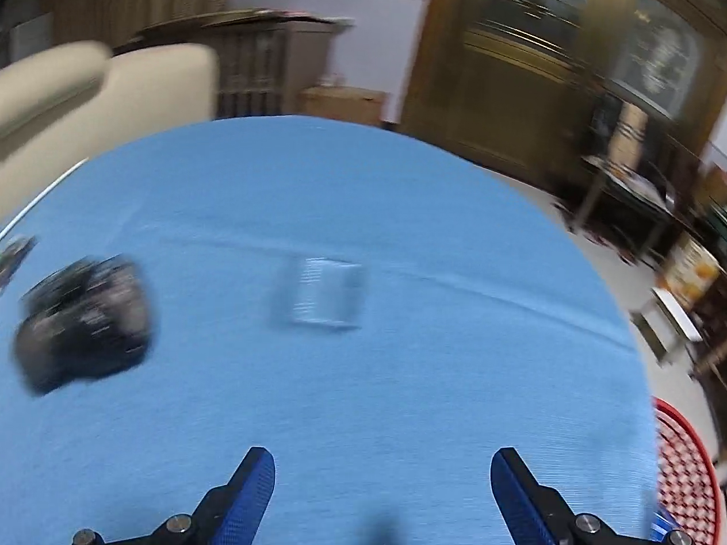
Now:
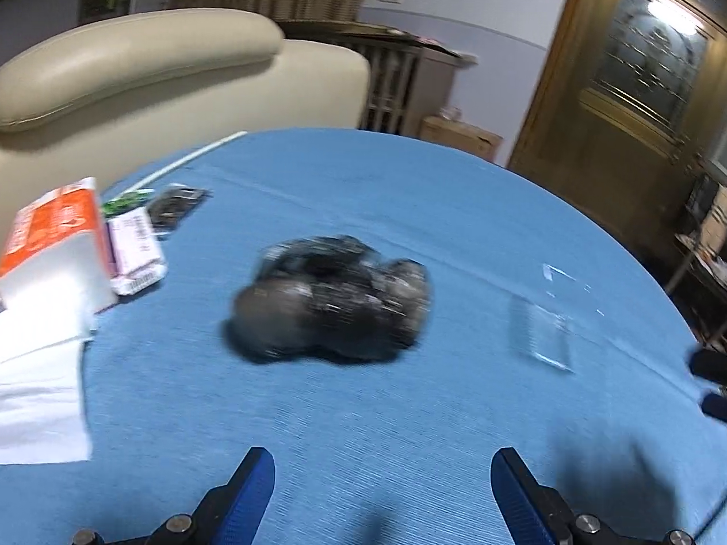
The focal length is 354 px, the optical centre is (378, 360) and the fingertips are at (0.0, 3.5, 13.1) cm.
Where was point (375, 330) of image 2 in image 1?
[101, 341]
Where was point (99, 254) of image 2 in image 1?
out of view
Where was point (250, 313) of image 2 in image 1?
[23, 353]
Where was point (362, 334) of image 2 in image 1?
[92, 349]
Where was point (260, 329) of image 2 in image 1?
[33, 364]
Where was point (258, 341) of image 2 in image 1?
[37, 375]
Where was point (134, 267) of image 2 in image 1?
out of view
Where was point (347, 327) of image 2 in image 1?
[78, 346]
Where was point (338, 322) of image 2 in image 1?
[71, 342]
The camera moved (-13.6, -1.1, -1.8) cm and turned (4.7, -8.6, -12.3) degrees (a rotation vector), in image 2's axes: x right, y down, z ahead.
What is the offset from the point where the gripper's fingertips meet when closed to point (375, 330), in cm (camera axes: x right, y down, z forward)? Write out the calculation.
Same point in image 1: (101, 341)
Lens distortion: too large to triangulate
Depth by eye ≈ 21.4 cm
Right of the camera = (x - centre x) × depth / focal length = (375 - 378) × 21.4 / 354 = -0.2 cm
Down from the camera = (y - centre y) × depth / focal length = (330 - 360) × 21.4 / 354 = -1.8 cm
Offset = (right, down, depth) - fingertips = (-0.2, -1.8, 21.4) - (0.0, 3.5, 13.1) = (-0.2, -5.3, 8.3) cm
Would closing now pinch that exact spot? no
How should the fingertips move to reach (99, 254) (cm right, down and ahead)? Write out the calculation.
Same point in image 1: out of view, so can't triangulate
Depth by eye ≈ 18.4 cm
Right of the camera ≈ -19.8 cm
Down from the camera ≈ -7.5 cm
Offset = (right, down, depth) - fingertips = (-19.8, -7.5, 18.4) - (0.0, 3.5, 13.1) = (-19.8, -11.0, 5.3) cm
Would closing now pinch that exact spot? no
